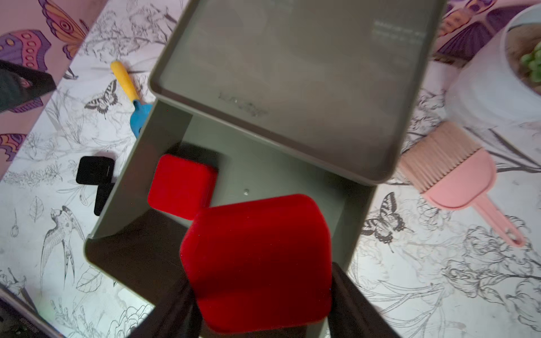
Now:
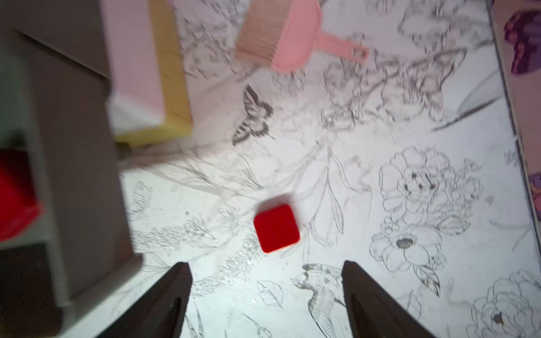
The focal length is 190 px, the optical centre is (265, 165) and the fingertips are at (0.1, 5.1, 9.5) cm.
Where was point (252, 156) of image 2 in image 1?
[365, 252]
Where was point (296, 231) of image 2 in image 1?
out of view
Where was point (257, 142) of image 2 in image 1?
[376, 244]
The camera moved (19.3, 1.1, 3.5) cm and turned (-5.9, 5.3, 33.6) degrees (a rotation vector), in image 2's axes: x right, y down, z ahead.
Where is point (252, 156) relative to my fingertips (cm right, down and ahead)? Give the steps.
In image 1: (365, 252)
Lens distortion: small
Without the rotation = (365, 252) rotated by (5.9, -5.3, -33.6) degrees = (366, 168)
Parallax in x = 366 - 252 = 114 px
Pixels from centre = 366 - 265 = 101 px
Depth = (focal length * move right - pixels from centre * move ahead) / parallax = (190 * 19.3 - 101 * 3.5) / 114 = (3667 - 353.5) / 114 = 3313.5 / 114 = 29.1 cm
Right of the camera = (x - centre x) * depth / focal length = (252 - 265) * 29.1 / 190 = -2.0 cm
Down from the camera = (y - centre y) * depth / focal length = (156 - 165) * 29.1 / 190 = -1.4 cm
From the fingertips = (right, down, depth) - fingertips = (-2.0, -1.4, 29.1) - (0.1, 5.1, 9.5) = (-2.1, -6.5, 19.6) cm
Is that point where the fingertips would close? no
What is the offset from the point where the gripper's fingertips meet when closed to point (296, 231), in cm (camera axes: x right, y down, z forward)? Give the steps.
In image 1: out of view, so can't triangulate
Estimated depth: about 26.8 cm
Right of the camera: about 4.3 cm
Down from the camera: about 8.6 cm
From the fingertips = (right, down, depth) - fingertips = (4.3, 8.6, 26.8) - (0.1, 5.1, 9.5) = (4.2, 3.5, 17.3) cm
Is that point where the fingertips would close? no
